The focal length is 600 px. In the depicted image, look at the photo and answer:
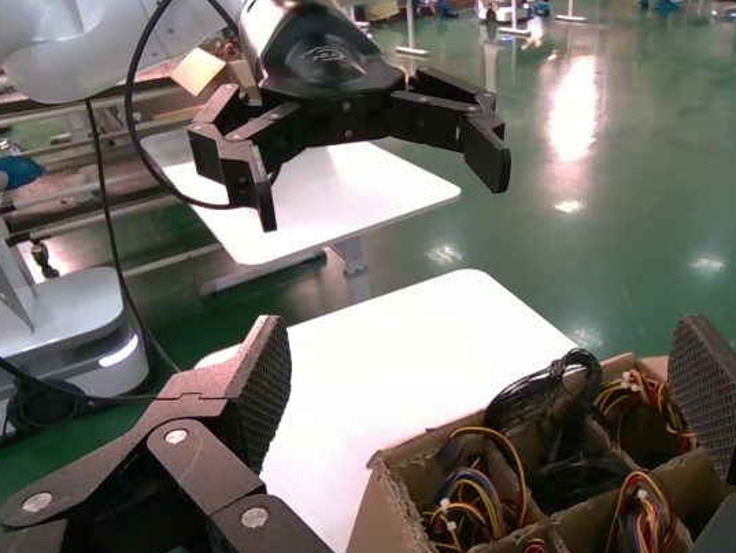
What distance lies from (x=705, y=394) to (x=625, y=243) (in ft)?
8.17

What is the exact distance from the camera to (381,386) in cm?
93.5

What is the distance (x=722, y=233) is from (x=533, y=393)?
2.33m

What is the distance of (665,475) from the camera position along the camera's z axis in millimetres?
416

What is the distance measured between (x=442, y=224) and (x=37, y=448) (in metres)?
1.73

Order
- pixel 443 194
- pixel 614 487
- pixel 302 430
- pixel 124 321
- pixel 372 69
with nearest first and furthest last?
pixel 372 69 → pixel 614 487 → pixel 302 430 → pixel 443 194 → pixel 124 321

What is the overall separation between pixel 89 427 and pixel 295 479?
4.048 feet

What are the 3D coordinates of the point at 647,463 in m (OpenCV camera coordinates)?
(0.231, 0.154, 0.464)

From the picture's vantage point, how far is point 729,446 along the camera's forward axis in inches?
4.25

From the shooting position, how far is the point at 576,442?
473 mm

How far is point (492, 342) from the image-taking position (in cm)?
99.5

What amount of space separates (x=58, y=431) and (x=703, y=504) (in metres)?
1.81

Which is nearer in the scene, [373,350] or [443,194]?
[373,350]

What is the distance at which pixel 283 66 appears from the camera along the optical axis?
339 millimetres

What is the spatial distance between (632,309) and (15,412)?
76.25 inches

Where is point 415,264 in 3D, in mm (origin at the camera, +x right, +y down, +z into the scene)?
(202, -49, 2447)

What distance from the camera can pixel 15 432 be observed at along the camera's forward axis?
5.815 feet

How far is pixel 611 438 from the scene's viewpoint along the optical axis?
46.7 centimetres

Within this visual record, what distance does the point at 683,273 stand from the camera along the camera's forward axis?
2.17m

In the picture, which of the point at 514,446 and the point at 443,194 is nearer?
the point at 514,446

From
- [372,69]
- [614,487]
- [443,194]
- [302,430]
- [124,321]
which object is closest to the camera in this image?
[372,69]

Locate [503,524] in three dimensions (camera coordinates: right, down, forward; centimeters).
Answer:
(9.5, 17.4, 40.3)

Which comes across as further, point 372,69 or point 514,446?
point 514,446
